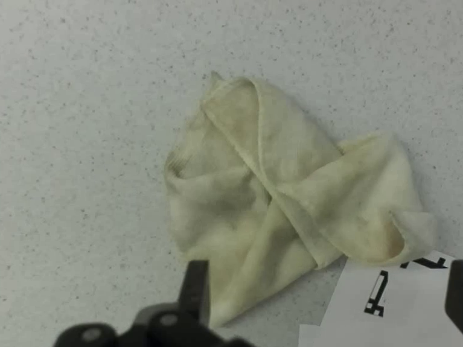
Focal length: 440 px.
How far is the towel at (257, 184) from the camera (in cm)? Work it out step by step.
Physical size ~ 17.4 cm
Opposite edges: (169, 215), (395, 138)
Apparent size = sqrt((395 - 169)**2 + (215 - 138)**2) = 239 px
Distance = focal length * physical size / apparent size = 440 * 17.4 / 239 = 32.0 cm
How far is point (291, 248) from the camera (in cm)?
34.0
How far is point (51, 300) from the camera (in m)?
0.354
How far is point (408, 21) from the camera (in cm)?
32.3
